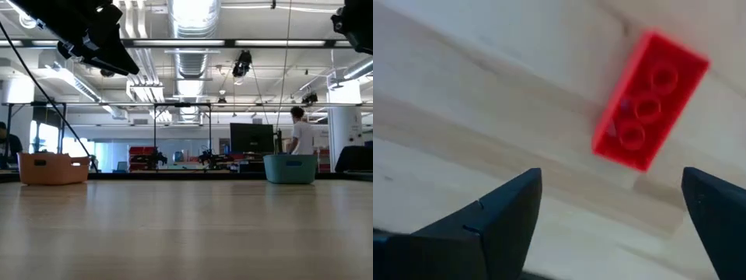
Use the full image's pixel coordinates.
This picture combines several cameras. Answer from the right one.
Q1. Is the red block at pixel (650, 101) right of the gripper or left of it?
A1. Going by the photo, right.

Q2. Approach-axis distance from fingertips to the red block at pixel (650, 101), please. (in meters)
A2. Roughly 0.03 m.

